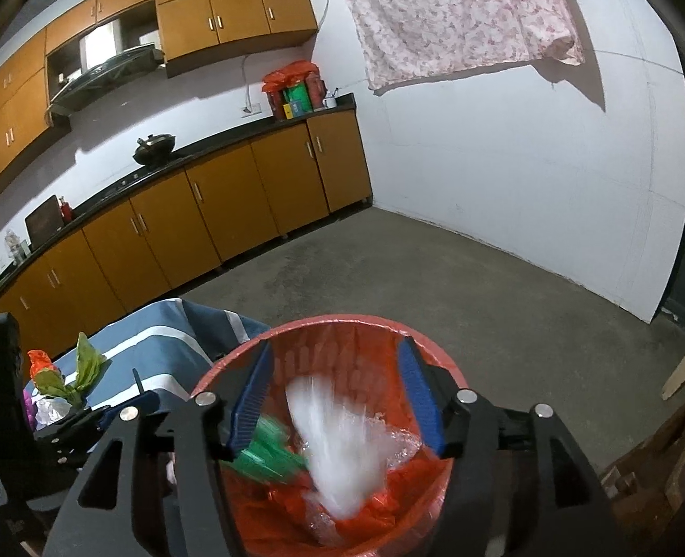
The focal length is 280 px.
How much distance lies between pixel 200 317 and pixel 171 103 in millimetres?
1882

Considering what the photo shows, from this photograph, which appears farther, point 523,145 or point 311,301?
point 311,301

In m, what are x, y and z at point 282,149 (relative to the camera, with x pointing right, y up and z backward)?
(-0.359, 0.779, -1.511)

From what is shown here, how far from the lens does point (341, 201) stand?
186.2cm

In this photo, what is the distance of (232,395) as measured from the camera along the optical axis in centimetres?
8.3

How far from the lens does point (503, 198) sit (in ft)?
3.41

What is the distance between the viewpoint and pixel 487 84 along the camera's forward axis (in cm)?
79.0

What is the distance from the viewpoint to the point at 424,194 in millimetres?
1493

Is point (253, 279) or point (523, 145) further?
point (253, 279)

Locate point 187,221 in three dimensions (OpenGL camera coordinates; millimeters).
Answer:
(-897, 327, -1395)

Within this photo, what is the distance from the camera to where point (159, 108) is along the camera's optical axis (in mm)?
1392

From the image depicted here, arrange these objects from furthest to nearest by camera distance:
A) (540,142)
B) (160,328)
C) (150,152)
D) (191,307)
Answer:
1. (150,152)
2. (540,142)
3. (191,307)
4. (160,328)

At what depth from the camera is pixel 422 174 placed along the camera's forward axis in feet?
4.68

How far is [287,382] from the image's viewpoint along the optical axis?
13.31 inches

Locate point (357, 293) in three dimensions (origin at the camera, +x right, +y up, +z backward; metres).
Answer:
(0.064, -0.064, -1.193)

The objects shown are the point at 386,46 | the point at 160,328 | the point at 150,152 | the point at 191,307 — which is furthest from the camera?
the point at 150,152

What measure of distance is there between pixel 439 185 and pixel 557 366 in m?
1.07

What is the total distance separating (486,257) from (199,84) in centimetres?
221.1

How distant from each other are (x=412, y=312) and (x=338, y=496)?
33.08 inches

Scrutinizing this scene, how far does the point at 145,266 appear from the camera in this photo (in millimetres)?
1346

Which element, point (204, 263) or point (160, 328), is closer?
point (160, 328)

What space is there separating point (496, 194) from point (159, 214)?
1751mm

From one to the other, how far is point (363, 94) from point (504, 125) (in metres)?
0.97
